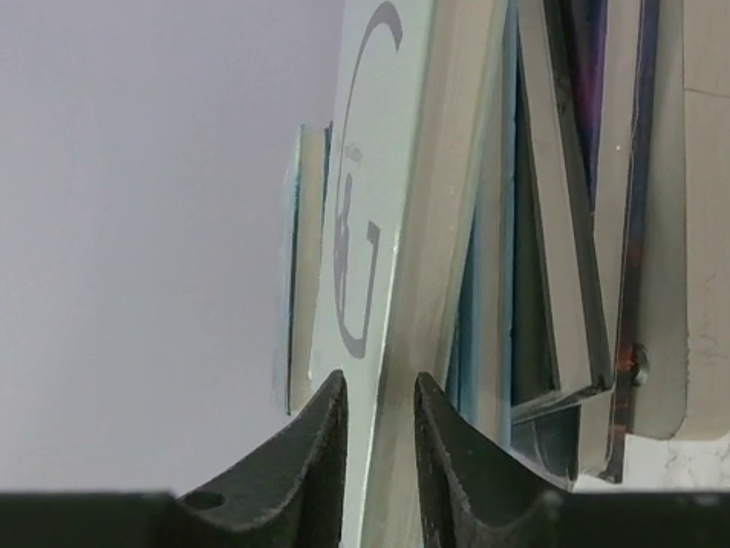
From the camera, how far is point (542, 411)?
Looking through the camera, point (542, 411) is about 6.3 inches away.
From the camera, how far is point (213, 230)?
Looking through the camera, point (213, 230) is about 28.7 inches away.
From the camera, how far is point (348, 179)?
Looking through the camera, point (348, 179) is about 8.5 inches away.
